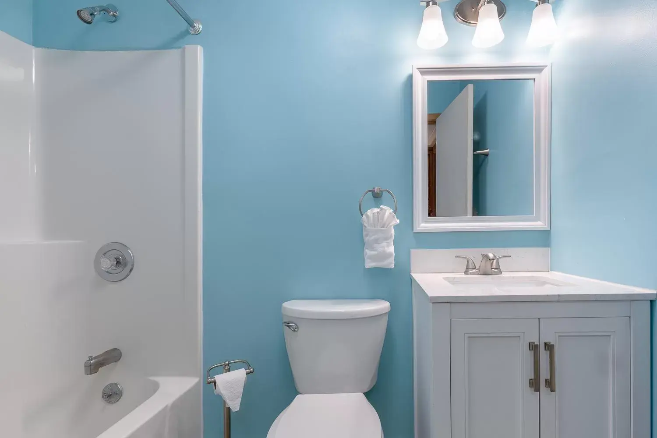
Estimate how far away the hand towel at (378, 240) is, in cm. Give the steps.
Endpoints: (380, 205), (380, 267)
Actual size ≈ 25.8 cm
Apparent size = 267 − 205 = 62 px
Focal length ≈ 350 px
Depth = focal length × actual size / apparent size = 350 × 25.8 / 62 = 145.6 cm
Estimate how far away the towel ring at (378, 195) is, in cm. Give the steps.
Endpoints: (358, 203), (397, 203)
Actual size ≈ 17.0 cm
Apparent size = 397 − 358 = 39 px
Depth = focal length × actual size / apparent size = 350 × 17.0 / 39 = 152.6 cm
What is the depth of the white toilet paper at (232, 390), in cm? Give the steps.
Endpoints: (234, 370), (234, 412)
Actual size ≈ 15.3 cm
Apparent size = 412 − 370 = 42 px
Depth = focal length × actual size / apparent size = 350 × 15.3 / 42 = 127.5 cm
